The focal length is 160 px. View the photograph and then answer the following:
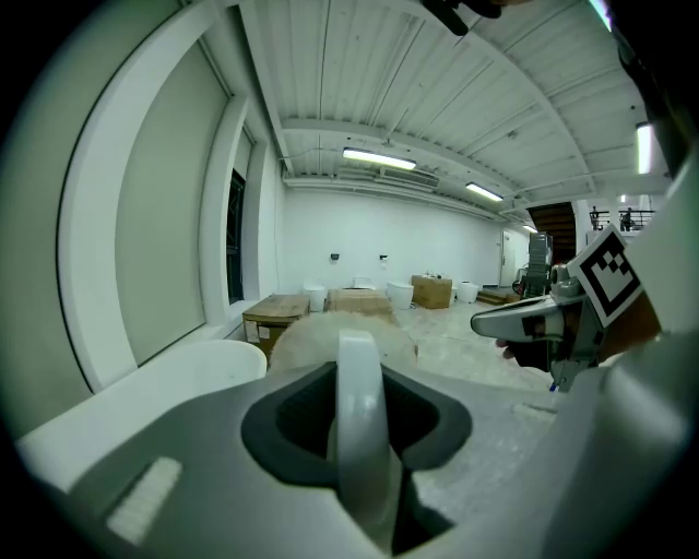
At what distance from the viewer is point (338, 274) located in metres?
3.499

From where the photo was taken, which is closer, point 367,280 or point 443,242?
point 367,280

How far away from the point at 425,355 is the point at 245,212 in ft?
8.780

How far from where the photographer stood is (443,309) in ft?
10.468

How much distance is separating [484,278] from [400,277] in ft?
9.760

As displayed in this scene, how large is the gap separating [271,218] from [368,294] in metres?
1.939

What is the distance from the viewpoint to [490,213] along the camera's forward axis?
3672 millimetres

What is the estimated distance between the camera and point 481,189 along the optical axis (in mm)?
2487

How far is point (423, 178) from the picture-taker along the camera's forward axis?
2.818 m

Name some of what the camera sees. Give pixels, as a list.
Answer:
- handle (358, 420)

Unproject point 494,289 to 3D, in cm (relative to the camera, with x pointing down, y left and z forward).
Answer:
(14.5, -436.5, 412.4)

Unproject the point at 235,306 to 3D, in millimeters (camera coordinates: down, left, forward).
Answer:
(232, 1254, 1607)

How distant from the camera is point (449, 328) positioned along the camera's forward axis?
2248 millimetres

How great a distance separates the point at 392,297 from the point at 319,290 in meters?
1.483

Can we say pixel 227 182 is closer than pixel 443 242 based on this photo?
Yes

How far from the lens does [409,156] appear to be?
239.2cm

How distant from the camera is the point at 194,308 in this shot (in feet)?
3.229

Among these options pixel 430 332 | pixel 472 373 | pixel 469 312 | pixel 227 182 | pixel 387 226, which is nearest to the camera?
pixel 227 182
